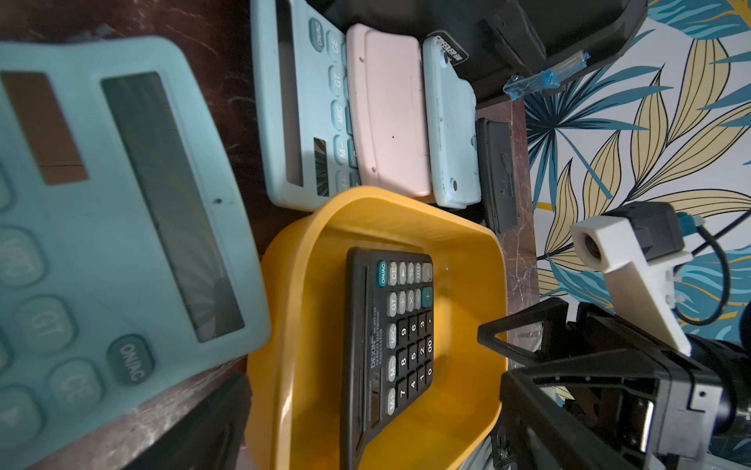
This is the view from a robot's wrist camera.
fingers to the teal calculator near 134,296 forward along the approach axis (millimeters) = 15
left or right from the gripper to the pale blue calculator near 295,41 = left
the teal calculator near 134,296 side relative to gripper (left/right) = left
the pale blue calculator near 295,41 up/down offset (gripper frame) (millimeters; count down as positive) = -112
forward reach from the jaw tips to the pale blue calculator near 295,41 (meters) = 0.118
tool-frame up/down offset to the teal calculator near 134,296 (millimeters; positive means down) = -25
